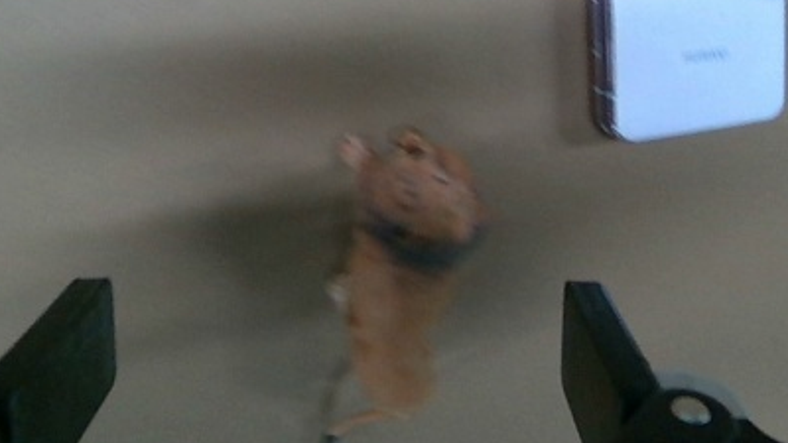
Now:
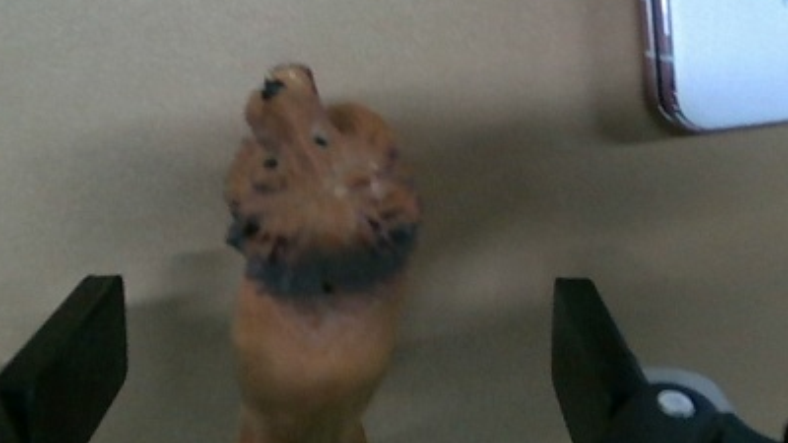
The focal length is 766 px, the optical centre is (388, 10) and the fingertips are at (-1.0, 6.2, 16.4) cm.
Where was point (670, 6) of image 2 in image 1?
[614, 62]
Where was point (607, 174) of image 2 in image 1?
[564, 166]
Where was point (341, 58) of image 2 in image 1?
[390, 92]
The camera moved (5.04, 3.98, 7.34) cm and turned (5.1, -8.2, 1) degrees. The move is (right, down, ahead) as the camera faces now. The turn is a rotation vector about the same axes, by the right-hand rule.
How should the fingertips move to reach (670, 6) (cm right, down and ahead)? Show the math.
Same point in image 1: (614, 62)
Lens distortion: small
Without the rotation = (614, 62) rotated by (-5.1, 8.2, -1) degrees = (744, 131)
Shift in y = 131 − 6 = 125 px
Pixels from centre = 131 − 10 = 121 px
Depth = (focal length × move down − pixels from centre × move ahead) ÷ shift = (766 × 3.98 − 121 × 7.34) ÷ 125 = (3048.68 − 888.14) ÷ 125 = 2160.54 ÷ 125 = 17.3 cm
Right of the camera = (x − centre x) × depth ÷ focal length = (670 − 388) × 17.3 ÷ 766 = 6.4 cm
Down from the camera = (y − centre y) × depth ÷ focal length = (6 − 10) × 17.3 ÷ 766 = -0.1 cm
Offset = (right, down, depth) − fingertips = (6.4, -0.1, 17.3) − (-1.0, 6.2, 16.4) = (7.4, -6.3, 0.9) cm
Between the fingers? no
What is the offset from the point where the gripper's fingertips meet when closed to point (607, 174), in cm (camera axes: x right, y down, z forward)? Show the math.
Same point in image 1: (564, 166)
Lens distortion: small
Without the rotation = (564, 166) rotated by (-5.1, 8.2, -1) degrees = (693, 243)
Shift in x = 693 − 607 = 86 px
Pixels from centre = 693 − 388 = 305 px
Depth = (focal length × move right − pixels from centre × move ahead) ÷ shift = (766 × 5.04 − 305 × 7.34) ÷ 86 = (3860.64 − 2238.7) ÷ 86 = 1621.94 ÷ 86 = 18.9 cm
Right of the camera = (x − centre x) × depth ÷ focal length = (607 − 388) × 18.9 ÷ 766 = 5.4 cm
Down from the camera = (y − centre y) × depth ÷ focal length = (174 − 10) × 18.9 ÷ 766 = 4.0 cm
Offset = (right, down, depth) − fingertips = (5.4, 4.0, 18.9) − (-1.0, 6.2, 16.4) = (6.4, -2.2, 2.5) cm
Between the fingers? no
